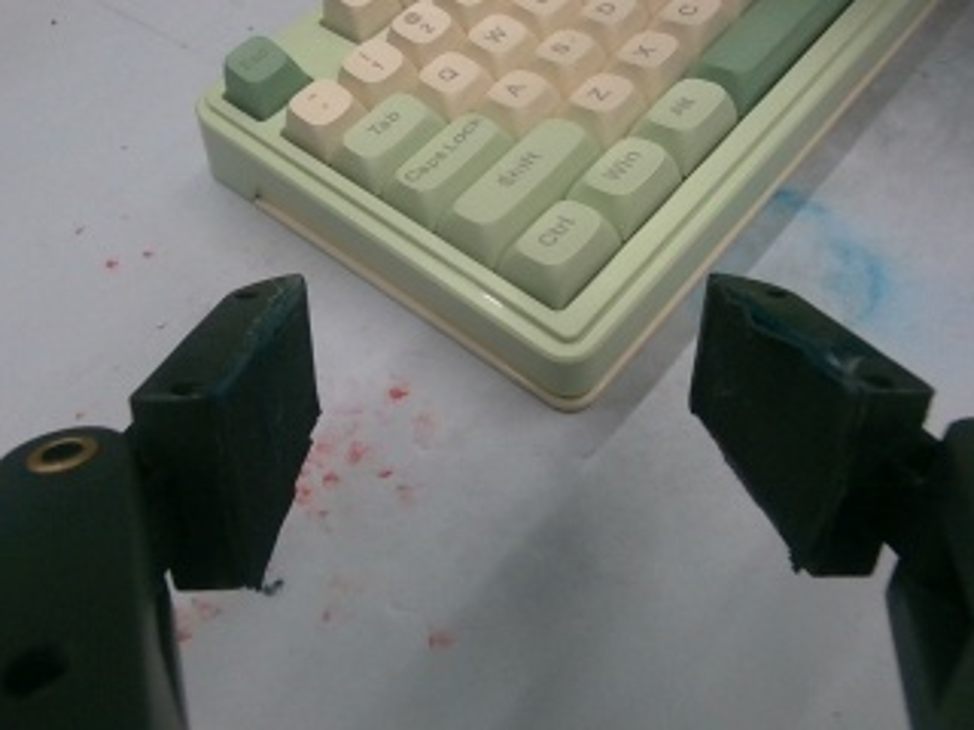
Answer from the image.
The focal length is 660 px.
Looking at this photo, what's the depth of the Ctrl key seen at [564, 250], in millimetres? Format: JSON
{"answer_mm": 138}
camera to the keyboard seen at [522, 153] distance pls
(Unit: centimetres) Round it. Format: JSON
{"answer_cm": 15}
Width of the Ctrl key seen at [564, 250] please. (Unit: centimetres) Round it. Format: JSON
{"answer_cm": 2}
